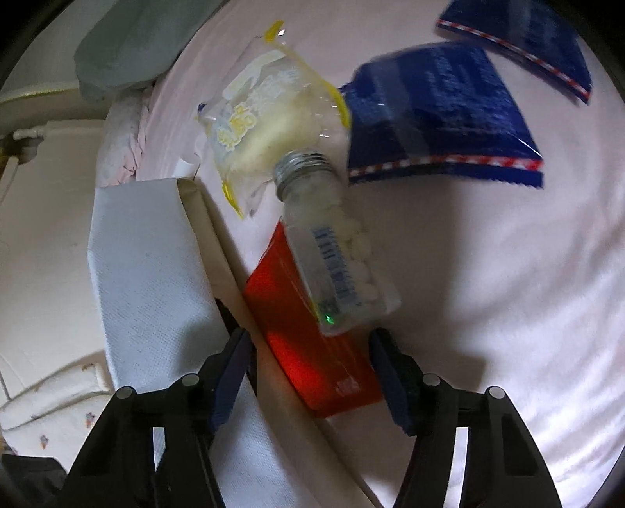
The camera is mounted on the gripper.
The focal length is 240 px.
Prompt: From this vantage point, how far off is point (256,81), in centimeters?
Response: 8.9

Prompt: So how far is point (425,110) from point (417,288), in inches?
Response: 2.7

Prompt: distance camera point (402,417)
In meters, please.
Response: 0.065

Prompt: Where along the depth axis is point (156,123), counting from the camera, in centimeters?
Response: 34.8

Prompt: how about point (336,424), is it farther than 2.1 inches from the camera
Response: yep

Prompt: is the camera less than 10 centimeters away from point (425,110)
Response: yep

